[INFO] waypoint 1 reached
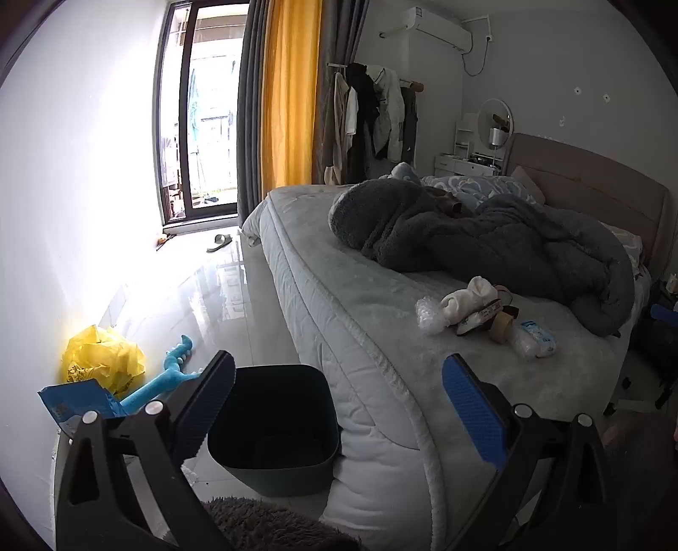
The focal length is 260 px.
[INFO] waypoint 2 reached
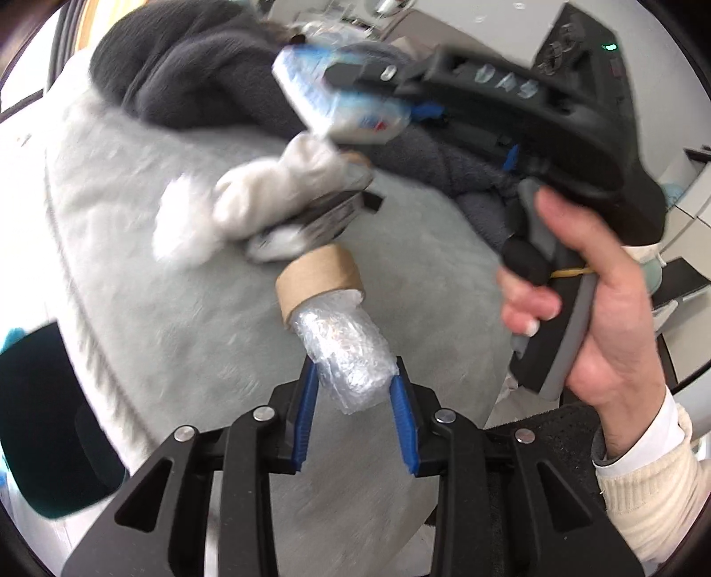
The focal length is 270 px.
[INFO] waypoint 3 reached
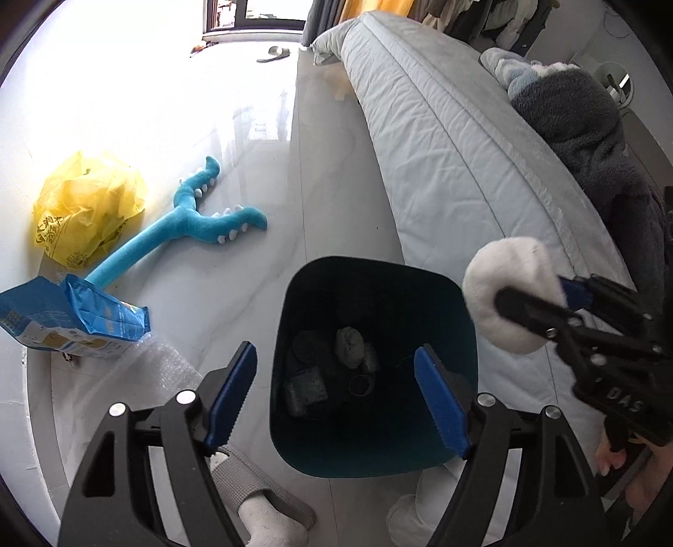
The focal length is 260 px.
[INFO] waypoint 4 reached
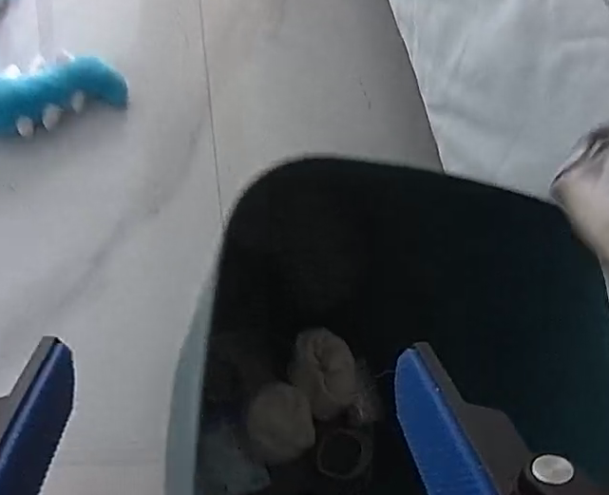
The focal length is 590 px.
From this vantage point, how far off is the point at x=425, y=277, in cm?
About 38.7cm.
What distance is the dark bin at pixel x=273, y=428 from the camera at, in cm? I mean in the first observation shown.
I'd estimate 58.6cm.
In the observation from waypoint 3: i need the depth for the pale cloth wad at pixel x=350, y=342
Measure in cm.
About 47.6cm from the camera.
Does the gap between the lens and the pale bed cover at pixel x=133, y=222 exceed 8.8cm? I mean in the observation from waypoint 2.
Yes
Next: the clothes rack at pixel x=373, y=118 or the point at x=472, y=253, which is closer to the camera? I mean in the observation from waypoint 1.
Pretty sure it's the point at x=472, y=253.
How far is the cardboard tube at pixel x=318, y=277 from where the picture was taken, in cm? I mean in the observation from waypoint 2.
12.9cm from the camera.
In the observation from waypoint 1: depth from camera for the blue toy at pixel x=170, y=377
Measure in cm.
Somewhere near 68.3cm.
